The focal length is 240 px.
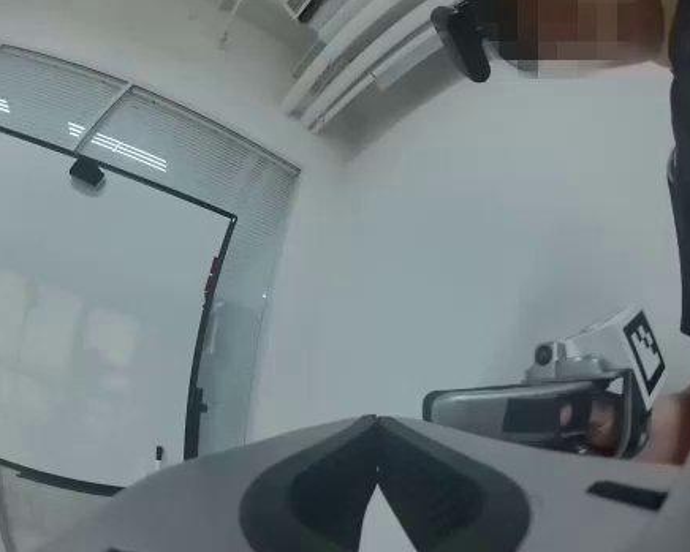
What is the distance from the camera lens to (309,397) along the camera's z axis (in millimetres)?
1104

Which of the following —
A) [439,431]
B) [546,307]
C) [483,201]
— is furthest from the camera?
[483,201]

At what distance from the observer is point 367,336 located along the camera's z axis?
955 millimetres

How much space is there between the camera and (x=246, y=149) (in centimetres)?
128.9

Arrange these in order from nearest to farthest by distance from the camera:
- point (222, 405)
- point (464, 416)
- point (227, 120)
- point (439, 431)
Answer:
point (439, 431)
point (464, 416)
point (222, 405)
point (227, 120)

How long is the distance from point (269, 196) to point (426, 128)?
3.086 feet

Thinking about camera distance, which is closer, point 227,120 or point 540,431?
point 540,431

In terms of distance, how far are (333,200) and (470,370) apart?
4.237 feet

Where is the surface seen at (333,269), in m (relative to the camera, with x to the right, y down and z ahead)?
(-0.066, -0.035, 1.314)

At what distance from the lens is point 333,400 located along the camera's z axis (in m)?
0.965

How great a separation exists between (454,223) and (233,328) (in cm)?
102.2

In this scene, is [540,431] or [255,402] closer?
[540,431]

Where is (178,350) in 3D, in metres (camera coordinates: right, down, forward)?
(-0.499, 0.208, 0.624)

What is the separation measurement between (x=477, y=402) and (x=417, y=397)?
2.196ft

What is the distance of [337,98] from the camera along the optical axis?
1.379 meters

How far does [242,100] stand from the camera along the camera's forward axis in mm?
1296

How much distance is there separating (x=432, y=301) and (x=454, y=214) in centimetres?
35.2

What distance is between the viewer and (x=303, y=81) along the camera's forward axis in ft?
4.149

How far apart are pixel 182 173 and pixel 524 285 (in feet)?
4.931

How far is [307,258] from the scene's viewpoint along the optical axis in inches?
52.02

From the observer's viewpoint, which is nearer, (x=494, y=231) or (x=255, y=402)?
(x=494, y=231)

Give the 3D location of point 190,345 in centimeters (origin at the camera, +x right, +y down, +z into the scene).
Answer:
(-46.9, 19.9, 64.9)

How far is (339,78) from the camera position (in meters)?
1.225
